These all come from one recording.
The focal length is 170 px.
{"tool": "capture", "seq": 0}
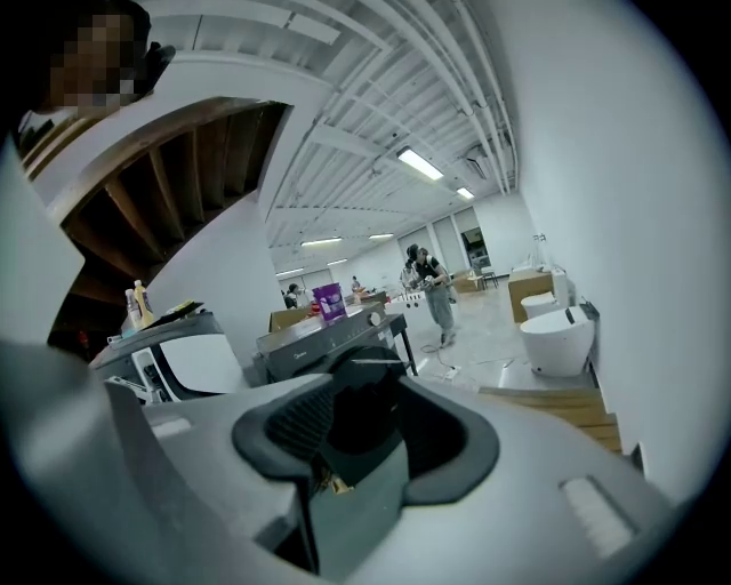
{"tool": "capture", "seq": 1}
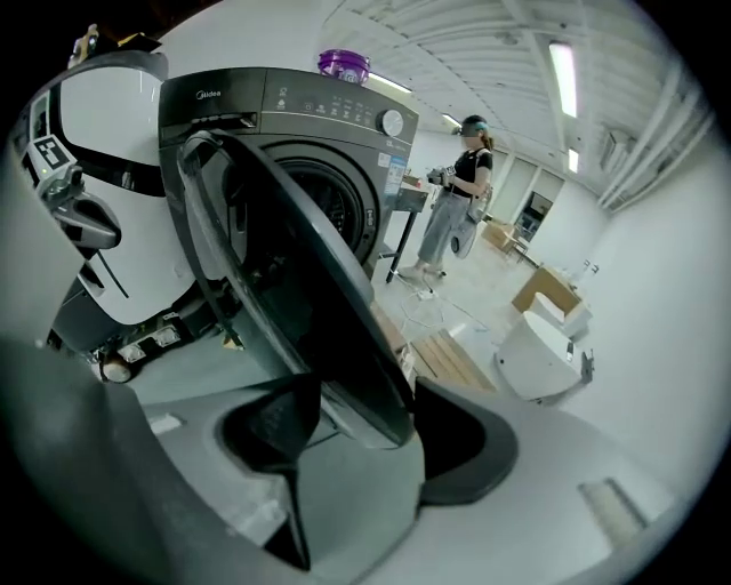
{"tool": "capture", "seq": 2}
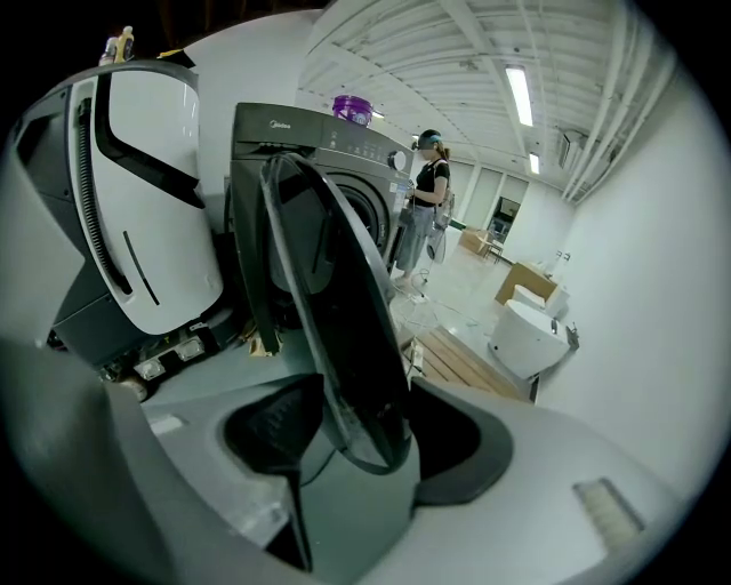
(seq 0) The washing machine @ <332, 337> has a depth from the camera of 0.67 m.
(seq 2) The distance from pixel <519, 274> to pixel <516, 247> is 3.15 m.
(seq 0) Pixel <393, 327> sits 1.50 m from the camera.
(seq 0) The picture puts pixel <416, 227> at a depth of 4.55 m.
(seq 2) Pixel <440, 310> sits 1.69 m from the camera.
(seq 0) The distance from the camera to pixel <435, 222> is 4.44 m.
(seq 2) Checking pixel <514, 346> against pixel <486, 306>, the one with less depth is pixel <514, 346>.
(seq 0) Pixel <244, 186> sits 1.57 m from the camera.
